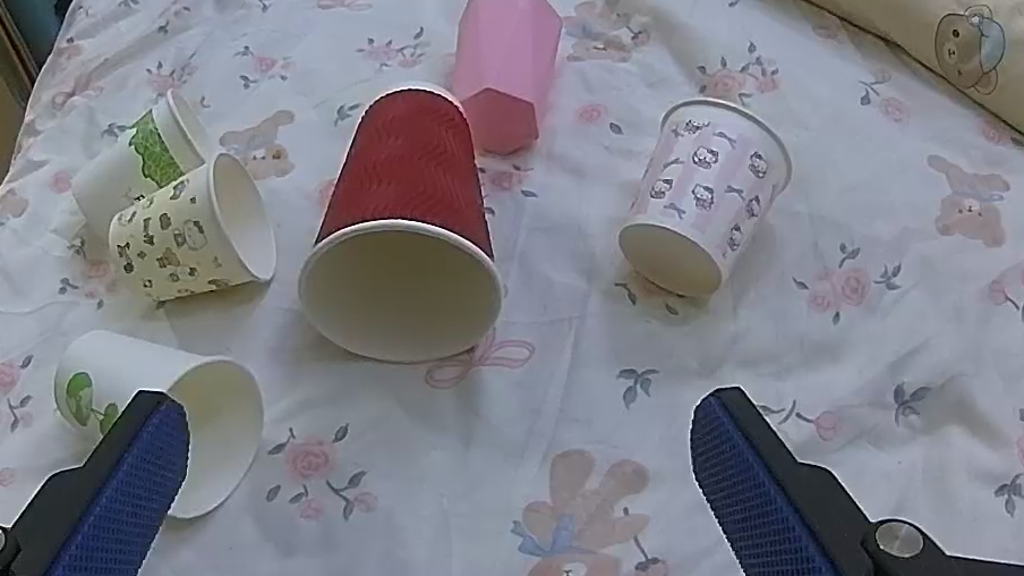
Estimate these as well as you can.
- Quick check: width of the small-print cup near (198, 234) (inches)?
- about 2.2 in
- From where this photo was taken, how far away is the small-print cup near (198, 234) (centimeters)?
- about 32.4 cm
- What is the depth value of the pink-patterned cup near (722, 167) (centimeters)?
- about 28.9 cm
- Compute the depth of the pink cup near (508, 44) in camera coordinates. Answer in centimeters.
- about 39.8 cm
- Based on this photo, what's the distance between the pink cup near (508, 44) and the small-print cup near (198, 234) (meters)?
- about 0.204 m
